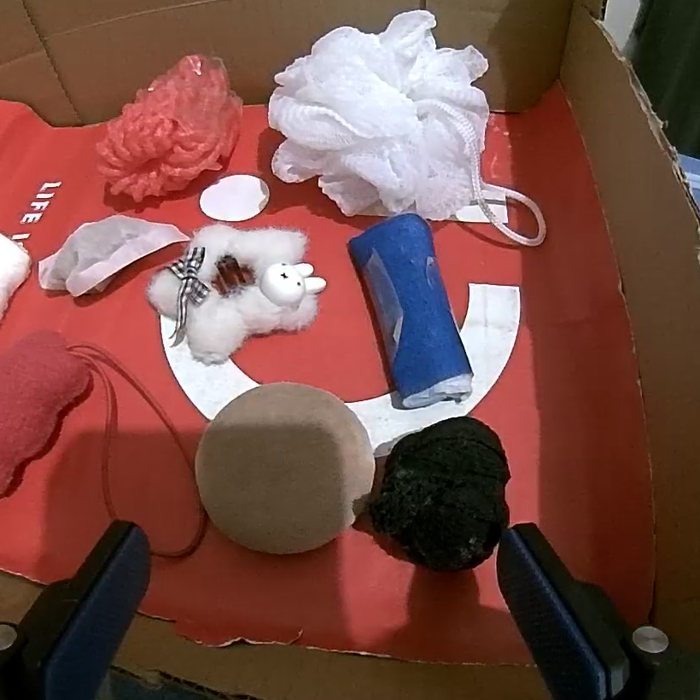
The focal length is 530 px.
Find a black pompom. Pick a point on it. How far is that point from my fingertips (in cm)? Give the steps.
Where the fingertips would meet: pixel (324, 534), depth ≈ 12.9 cm
Black pompom: pixel (445, 494), depth ≈ 12.6 cm
Forward = object depth - fingertip depth = 12.6 - 12.9 = -0.3 cm
Right of the fingertips ≈ 3.0 cm
Down from the fingertips ≈ -1.0 cm
Straight-line distance = √(forward² + right² + down²) = √((-0.3)² + 3.0² + (-1.0)²) = 3.2 cm
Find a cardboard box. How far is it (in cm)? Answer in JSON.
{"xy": [688, 323], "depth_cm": 10.5}
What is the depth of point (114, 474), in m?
0.17
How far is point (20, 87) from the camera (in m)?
0.25
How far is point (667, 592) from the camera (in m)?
0.10
